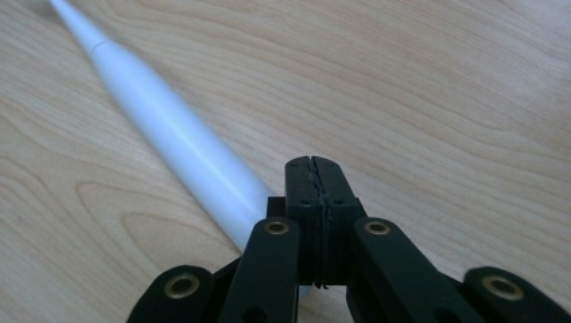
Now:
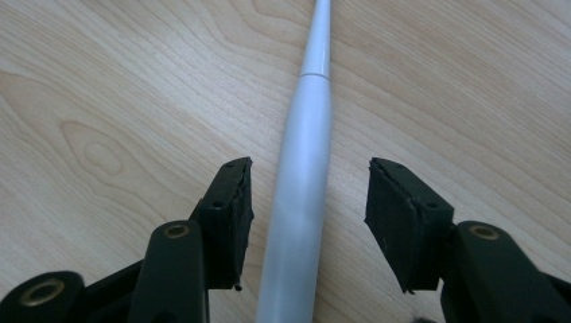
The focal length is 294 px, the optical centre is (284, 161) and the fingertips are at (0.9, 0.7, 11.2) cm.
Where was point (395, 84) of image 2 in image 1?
[278, 34]
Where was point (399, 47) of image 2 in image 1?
[280, 7]
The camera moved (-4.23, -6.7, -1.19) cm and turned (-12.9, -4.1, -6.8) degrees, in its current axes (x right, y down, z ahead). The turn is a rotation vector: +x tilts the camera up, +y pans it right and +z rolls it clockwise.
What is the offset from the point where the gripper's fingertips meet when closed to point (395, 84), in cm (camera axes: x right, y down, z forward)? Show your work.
Match in image 1: (278, 34)
Lens distortion: small
With the camera's turn undone = (278, 34) rotated by (12.9, 4.1, 6.8) degrees = (321, -54)
Shift in y = -54 − 84 = -138 px
Pixels from centre = -54 − 161 = -215 px
Depth = (focal length × move down − pixels from centre × move ahead) / shift = (294 × (-6.7) − (-215) × (-1.19)) / (-138) = (-1969.8 − 255.85) / (-138) = -2225.65 / (-138) = 16.1 cm
Right of the camera = (x − centre x) × depth / focal length = (395 − 284) × 16.1 / 294 = 6.1 cm
Down from the camera = (y − centre y) × depth / focal length = (84 − 161) × 16.1 / 294 = -4.2 cm
Offset = (right, down, depth) − fingertips = (6.1, -4.2, 16.1) − (0.9, 0.7, 11.2) = (5.2, -4.9, 4.9) cm
If I closed now, would that point be between the fingertips? no
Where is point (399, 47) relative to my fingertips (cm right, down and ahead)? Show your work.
Match in image 1: (280, 7)
Lens distortion: small
With the camera's turn undone = (280, 7) rotated by (12.9, 4.1, 6.8) degrees = (328, -89)
Shift in y = -89 − 47 = -136 px
Pixels from centre = -89 − 161 = -250 px
Depth = (focal length × move down − pixels from centre × move ahead) / shift = (294 × (-6.7) − (-250) × (-1.19)) / (-136) = (-1969.8 − 297.5) / (-136) = -2267.3 / (-136) = 16.7 cm
Right of the camera = (x − centre x) × depth / focal length = (399 − 284) × 16.7 / 294 = 6.5 cm
Down from the camera = (y − centre y) × depth / focal length = (47 − 161) × 16.7 / 294 = -6.5 cm
Offset = (right, down, depth) − fingertips = (6.5, -6.5, 16.7) − (0.9, 0.7, 11.2) = (5.6, -7.2, 5.5) cm
If I closed now, would that point be between the fingertips? no
